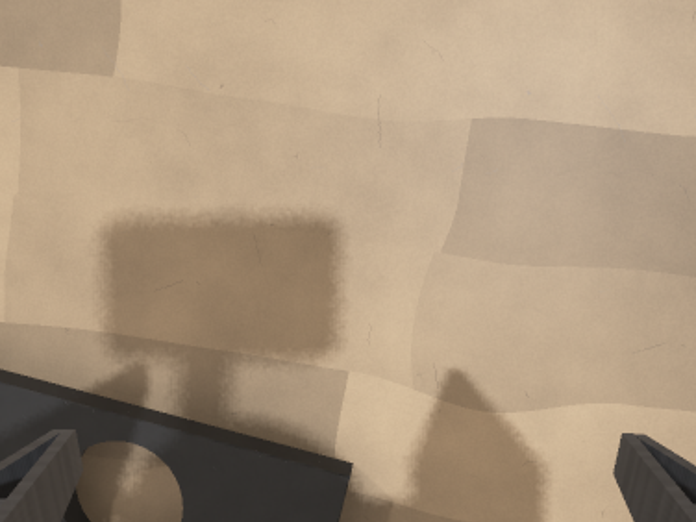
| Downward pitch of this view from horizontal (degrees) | 82 |
